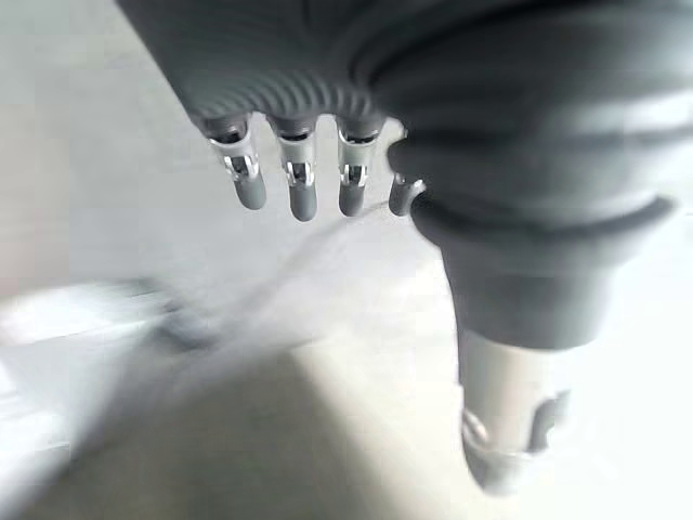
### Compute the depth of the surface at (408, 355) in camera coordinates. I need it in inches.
33 inches.

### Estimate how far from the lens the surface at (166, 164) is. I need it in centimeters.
66 centimeters.

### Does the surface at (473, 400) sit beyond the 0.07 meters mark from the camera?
Yes.

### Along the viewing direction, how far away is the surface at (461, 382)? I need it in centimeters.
9 centimeters.

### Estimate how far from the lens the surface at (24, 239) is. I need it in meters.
0.60 meters.

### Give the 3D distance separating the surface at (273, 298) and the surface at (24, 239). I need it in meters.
0.45 meters.

